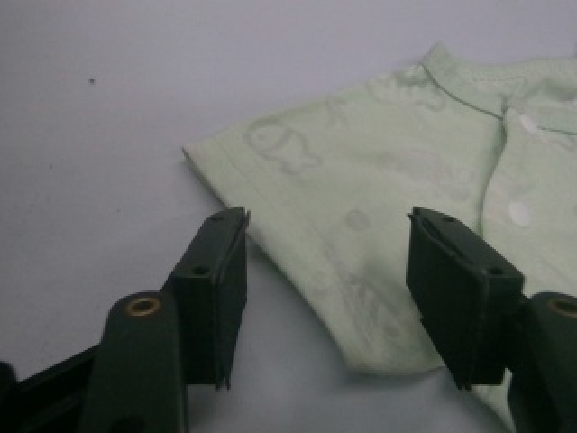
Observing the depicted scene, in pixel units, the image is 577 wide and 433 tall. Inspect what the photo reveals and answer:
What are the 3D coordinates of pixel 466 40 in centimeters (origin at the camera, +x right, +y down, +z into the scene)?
(8.5, -8.5, 18.8)

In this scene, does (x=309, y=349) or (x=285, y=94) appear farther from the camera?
(x=285, y=94)

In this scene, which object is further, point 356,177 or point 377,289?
point 356,177

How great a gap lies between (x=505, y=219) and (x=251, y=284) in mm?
88

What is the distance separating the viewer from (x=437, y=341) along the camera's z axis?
0.081 meters

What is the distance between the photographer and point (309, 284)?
108mm

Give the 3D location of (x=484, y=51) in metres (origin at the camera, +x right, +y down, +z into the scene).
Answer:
(0.093, -0.078, 0.185)

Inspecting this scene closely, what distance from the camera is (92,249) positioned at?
106 mm

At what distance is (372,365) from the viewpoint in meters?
0.098

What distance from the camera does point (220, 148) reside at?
0.131 meters

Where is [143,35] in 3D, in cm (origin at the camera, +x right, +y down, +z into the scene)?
(-5.9, -7.3, 15.7)

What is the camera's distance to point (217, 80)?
0.148 meters

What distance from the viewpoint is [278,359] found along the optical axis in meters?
0.098

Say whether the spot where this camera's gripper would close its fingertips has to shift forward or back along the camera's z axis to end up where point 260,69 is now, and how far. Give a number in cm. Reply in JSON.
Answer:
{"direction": "forward", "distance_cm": 4.1}

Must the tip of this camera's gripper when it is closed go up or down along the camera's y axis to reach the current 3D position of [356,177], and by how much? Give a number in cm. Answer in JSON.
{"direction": "up", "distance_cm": 2.1}

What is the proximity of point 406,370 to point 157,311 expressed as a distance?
0.220ft

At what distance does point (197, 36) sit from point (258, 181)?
0.077 m

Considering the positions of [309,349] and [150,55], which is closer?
[309,349]

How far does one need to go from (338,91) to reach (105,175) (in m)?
0.091

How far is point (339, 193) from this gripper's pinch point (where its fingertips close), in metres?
0.022

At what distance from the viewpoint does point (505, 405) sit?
0.085m

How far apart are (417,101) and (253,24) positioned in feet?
0.257

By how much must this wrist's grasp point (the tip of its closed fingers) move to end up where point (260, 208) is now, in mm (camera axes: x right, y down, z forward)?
(-18, -10, 7)

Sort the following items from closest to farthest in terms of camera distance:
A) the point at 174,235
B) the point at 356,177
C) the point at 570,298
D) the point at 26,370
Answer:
1. the point at 570,298
2. the point at 26,370
3. the point at 174,235
4. the point at 356,177

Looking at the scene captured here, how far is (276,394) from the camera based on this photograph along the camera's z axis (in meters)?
0.094

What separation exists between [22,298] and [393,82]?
149 millimetres

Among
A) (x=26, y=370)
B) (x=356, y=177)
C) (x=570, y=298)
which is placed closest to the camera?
(x=570, y=298)
